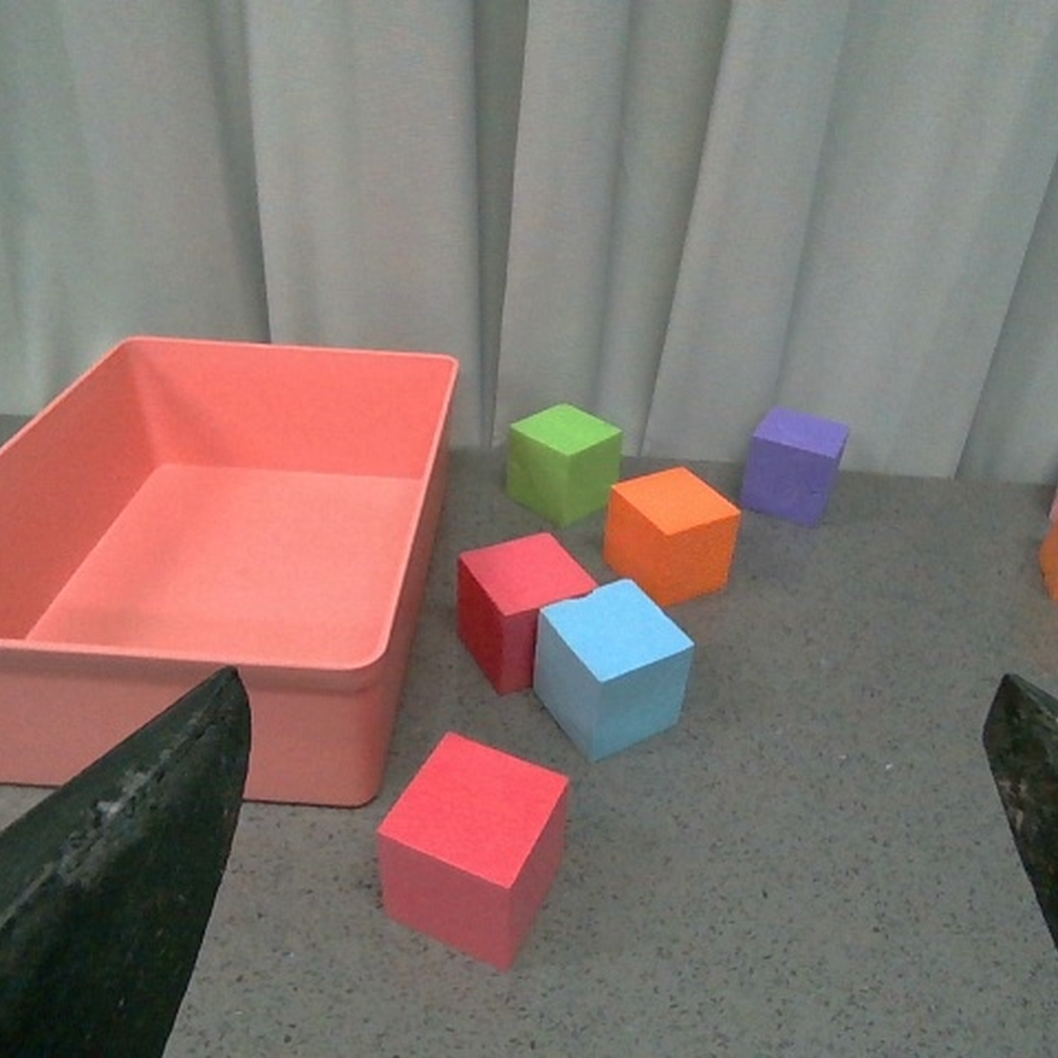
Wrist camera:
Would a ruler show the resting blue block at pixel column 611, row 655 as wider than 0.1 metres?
no

